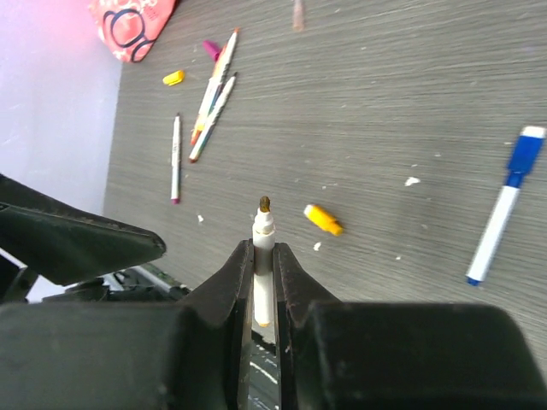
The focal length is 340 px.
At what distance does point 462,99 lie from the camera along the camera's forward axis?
0.246m

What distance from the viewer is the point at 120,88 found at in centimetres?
64.0

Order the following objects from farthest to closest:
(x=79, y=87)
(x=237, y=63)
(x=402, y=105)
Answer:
(x=79, y=87), (x=237, y=63), (x=402, y=105)

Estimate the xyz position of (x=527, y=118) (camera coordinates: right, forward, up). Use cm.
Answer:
(17.1, 22.0, 6.0)

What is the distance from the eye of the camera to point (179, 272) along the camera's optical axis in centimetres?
48.1

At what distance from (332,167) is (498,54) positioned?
0.150 metres

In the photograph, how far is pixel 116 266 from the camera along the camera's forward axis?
0.548 ft

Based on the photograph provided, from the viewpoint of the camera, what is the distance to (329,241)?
0.317 metres

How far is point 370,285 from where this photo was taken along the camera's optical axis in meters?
0.288

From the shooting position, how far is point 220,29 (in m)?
0.443

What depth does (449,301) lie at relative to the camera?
9.87 inches

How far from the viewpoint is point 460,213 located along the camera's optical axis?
0.244 meters

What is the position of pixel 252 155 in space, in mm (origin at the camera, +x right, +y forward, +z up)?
(-19, 391, 63)

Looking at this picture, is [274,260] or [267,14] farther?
[267,14]

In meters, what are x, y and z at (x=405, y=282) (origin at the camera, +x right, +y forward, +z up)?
(0.110, 0.268, -0.059)

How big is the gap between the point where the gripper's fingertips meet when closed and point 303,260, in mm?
193

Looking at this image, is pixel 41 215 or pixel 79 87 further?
pixel 79 87

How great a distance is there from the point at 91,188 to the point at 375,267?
0.620 meters

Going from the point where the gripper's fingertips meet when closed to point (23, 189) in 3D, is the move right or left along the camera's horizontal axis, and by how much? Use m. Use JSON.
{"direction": "left", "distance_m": 0.111}

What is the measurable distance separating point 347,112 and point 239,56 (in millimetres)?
180

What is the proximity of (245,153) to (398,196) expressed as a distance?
19.1 cm

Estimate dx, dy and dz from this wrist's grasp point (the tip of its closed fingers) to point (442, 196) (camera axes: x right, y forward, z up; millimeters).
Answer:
(134, 104, 27)

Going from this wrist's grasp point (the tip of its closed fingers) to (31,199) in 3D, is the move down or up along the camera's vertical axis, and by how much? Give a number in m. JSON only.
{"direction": "up", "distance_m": 0.022}

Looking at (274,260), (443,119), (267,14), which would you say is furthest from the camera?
(267,14)

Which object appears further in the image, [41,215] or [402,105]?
[402,105]

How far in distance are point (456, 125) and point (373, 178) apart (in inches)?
2.90

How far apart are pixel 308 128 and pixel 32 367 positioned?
32.9 cm
